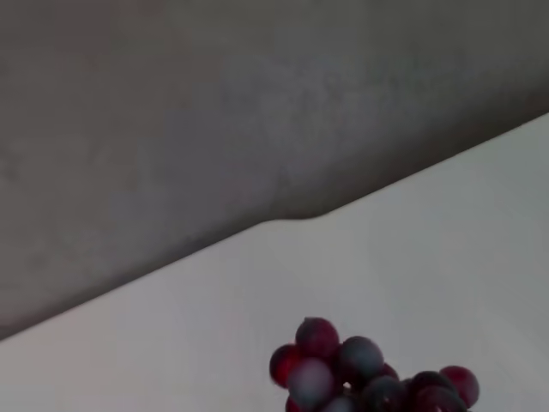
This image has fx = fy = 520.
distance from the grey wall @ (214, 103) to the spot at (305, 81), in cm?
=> 7.7 cm
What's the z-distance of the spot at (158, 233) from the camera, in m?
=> 0.456 m
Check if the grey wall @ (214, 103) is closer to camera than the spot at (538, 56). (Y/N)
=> Y
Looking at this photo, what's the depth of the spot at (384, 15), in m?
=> 0.402 m
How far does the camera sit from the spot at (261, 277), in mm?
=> 449 mm
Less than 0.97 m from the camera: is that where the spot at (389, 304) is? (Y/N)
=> Y
